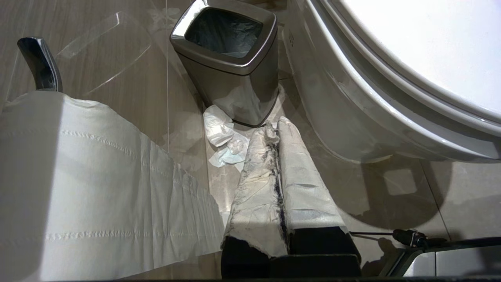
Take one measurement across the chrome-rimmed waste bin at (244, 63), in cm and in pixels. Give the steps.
Real size: about 23.8 cm
Edge pixels: (182, 63), (278, 63)
Size in pixels = 278 - 182 = 96 px
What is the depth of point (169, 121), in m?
0.477
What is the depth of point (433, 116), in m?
0.321
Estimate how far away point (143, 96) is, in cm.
39.7
